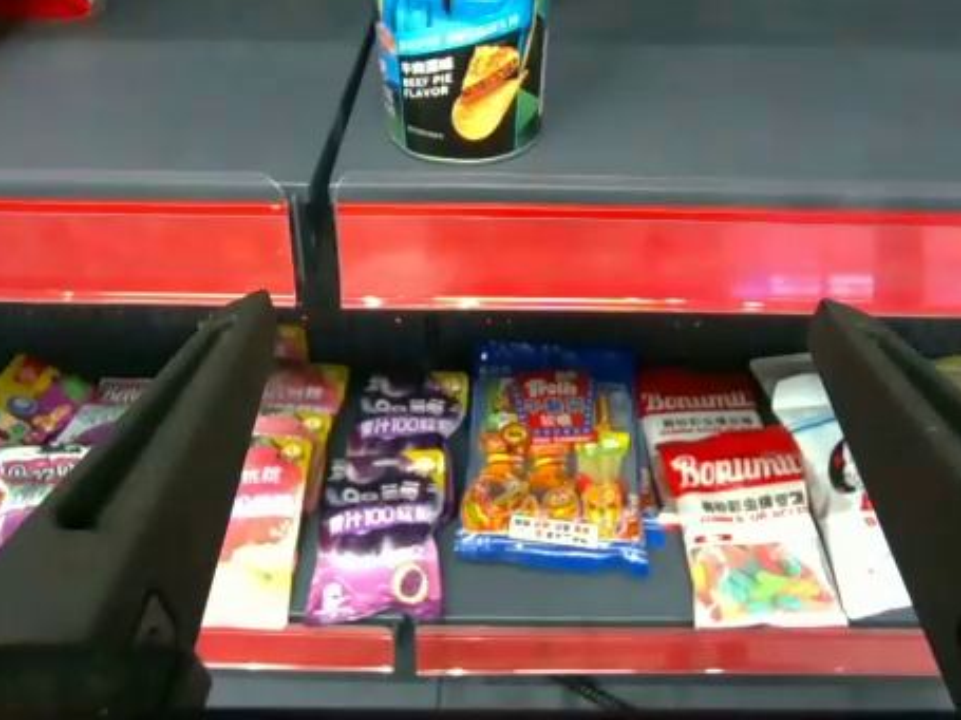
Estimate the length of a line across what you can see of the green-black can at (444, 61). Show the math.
Physical size ≈ 5.7 cm
Opposite edges: (381, 61), (543, 61)
Apparent size = 543 - 381 = 162 px
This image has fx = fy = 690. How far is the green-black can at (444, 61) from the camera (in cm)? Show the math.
Depth = focal length · physical size / apparent size = 690 · 5.7 / 162 = 24.3 cm
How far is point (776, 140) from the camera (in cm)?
27.6
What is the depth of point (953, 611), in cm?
8.8
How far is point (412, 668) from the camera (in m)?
0.559
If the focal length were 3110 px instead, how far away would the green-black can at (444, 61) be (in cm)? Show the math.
Depth = focal length · physical size / apparent size = 3110 · 5.7 / 162 = 109.4 cm
